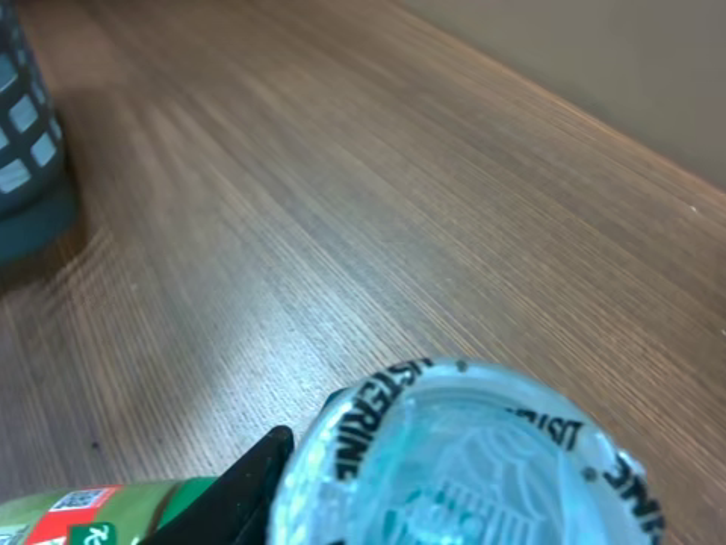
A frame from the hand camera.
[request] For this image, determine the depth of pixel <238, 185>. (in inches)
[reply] approx. 13.6 in
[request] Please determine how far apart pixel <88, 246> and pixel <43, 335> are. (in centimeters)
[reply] approx. 6.5 cm
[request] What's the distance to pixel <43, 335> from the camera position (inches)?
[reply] approx. 10.8 in
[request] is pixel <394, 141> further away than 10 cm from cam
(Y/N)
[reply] Y
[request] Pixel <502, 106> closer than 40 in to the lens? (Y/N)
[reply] Y
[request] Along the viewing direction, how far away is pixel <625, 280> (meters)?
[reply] approx. 0.267 m
